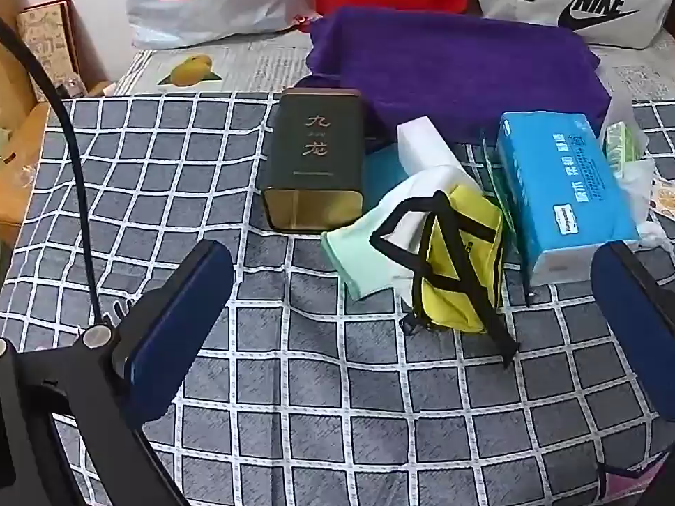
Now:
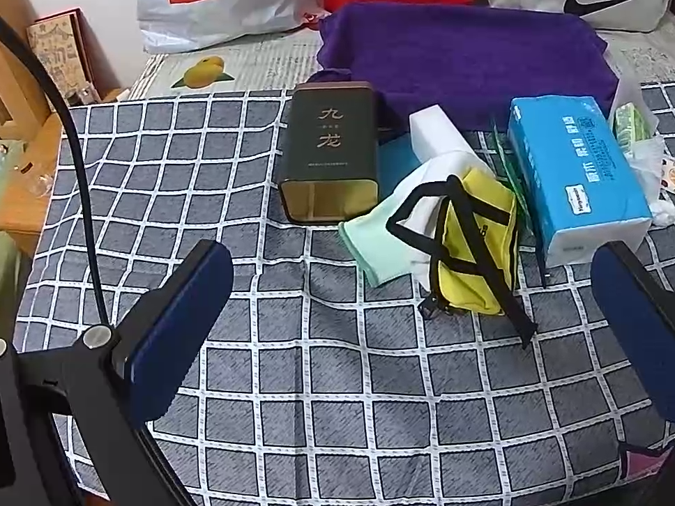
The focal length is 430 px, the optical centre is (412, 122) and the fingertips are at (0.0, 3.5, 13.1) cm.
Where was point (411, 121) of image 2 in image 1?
[399, 132]
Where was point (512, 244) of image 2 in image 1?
[497, 262]
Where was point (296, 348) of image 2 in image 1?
[275, 359]
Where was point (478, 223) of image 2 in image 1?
[463, 240]
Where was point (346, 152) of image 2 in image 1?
[332, 161]
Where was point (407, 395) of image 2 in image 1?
[386, 411]
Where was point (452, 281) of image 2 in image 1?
[435, 298]
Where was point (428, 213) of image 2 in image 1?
[413, 229]
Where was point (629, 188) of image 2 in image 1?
[617, 209]
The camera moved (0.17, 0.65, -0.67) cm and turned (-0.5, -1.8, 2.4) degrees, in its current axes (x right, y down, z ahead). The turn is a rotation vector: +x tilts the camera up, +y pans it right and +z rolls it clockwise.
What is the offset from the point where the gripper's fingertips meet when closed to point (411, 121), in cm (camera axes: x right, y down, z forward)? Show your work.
In image 1: (399, 132)
Lens distortion: small
Corrected for the turn = (399, 132) rotated by (0.5, 1.8, -2.4) degrees = (413, 128)
Parallax in y = 128 - 121 = 7 px, too small to triangulate
Depth by eye ≈ 39.4 cm
Right of the camera = (x - centre x) × depth / focal length = (411 - 412) × 39.4 / 430 = -0.1 cm
Down from the camera = (y - centre y) × depth / focal length = (121 - 122) × 39.4 / 430 = -0.1 cm
From the fingertips = (right, down, depth) - fingertips = (-0.1, -0.1, 39.4) - (0.0, 3.5, 13.1) = (-0.1, -3.6, 26.3) cm
Would the fingertips close on that exact spot? no
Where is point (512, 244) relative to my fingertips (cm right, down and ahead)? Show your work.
In image 1: (497, 262)
Lens distortion: small
Corrected for the turn = (497, 262) rotated by (0.5, 1.8, -2.4) degrees = (517, 255)
Parallax in y = 255 - 244 = 11 px
Pixels from centre = 255 - 122 = 133 px
Depth = (focal length × move down - pixels from centre × move ahead) / parallax = (430 × 0.65 - 133 × (-0.67)) / 11 = (279.5 - (-89.11)) / 11 = 368.61 / 11 = 33.5 cm
Right of the camera ≈ 8.2 cm
Down from the camera ≈ 10.0 cm
From the fingertips = (right, down, depth) - fingertips = (8.2, 10.0, 33.5) - (0.0, 3.5, 13.1) = (8.2, 6.5, 20.4) cm
Would the fingertips close on that exact spot? no
